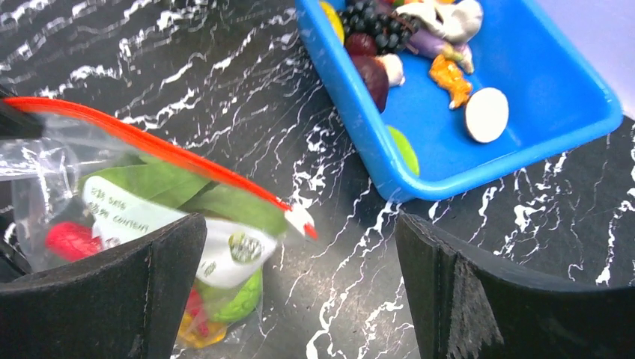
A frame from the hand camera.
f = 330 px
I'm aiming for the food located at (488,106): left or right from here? right
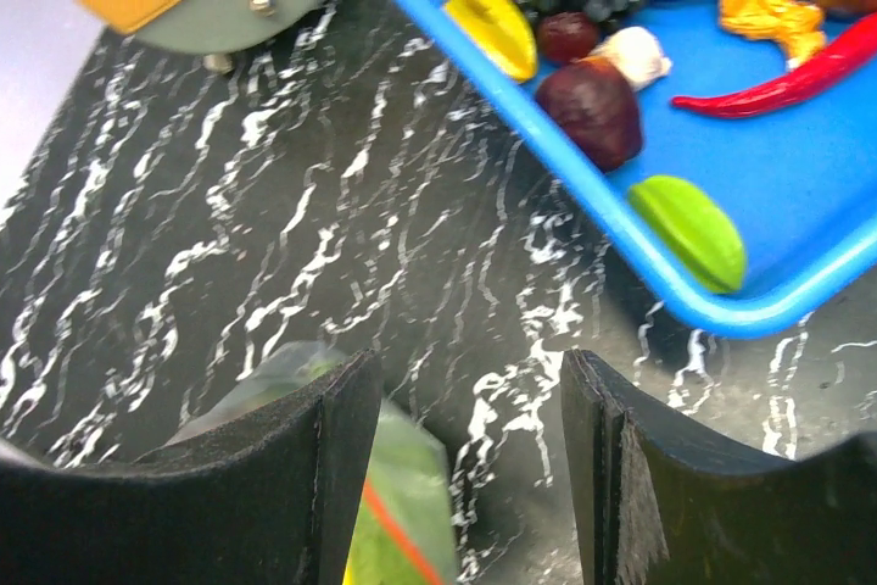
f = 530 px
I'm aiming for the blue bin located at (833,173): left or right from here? right
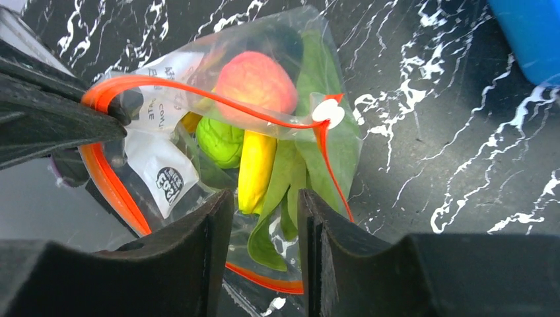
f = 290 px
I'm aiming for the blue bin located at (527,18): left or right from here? right
